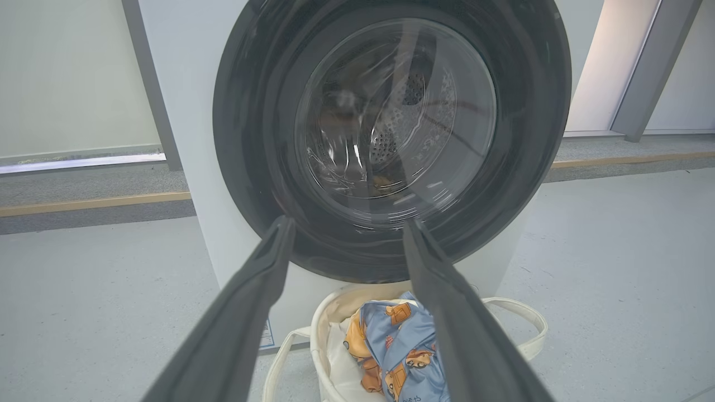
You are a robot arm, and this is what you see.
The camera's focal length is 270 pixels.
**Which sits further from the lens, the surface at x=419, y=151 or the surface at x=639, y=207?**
surface at x=639, y=207

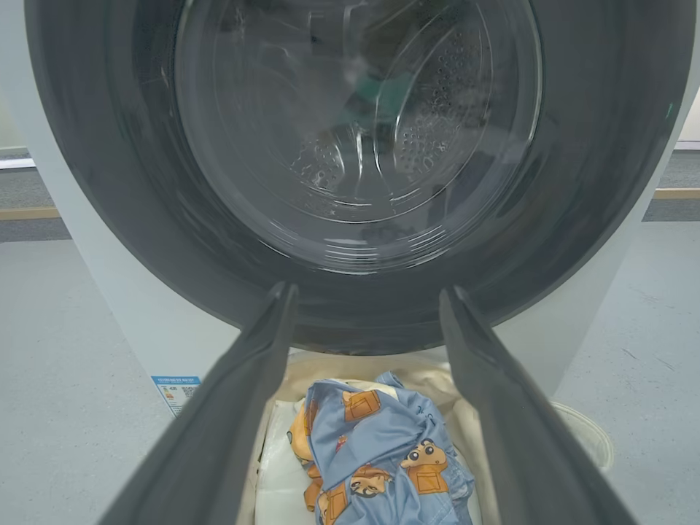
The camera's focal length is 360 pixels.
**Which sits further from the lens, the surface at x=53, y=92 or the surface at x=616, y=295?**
surface at x=616, y=295

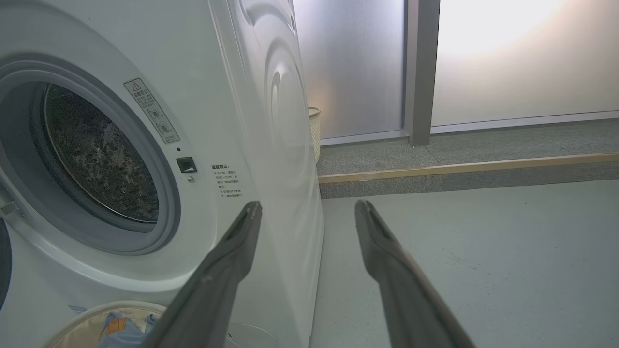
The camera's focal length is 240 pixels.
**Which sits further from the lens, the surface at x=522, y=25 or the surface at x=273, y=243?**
surface at x=522, y=25

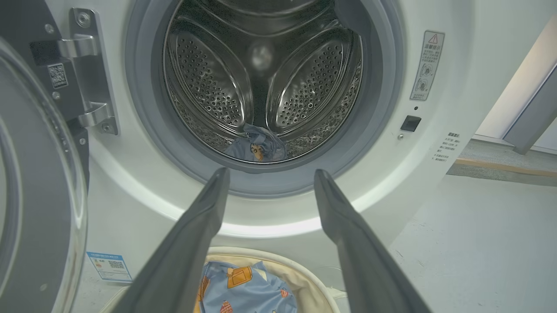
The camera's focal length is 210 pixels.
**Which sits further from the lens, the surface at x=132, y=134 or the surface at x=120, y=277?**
surface at x=120, y=277

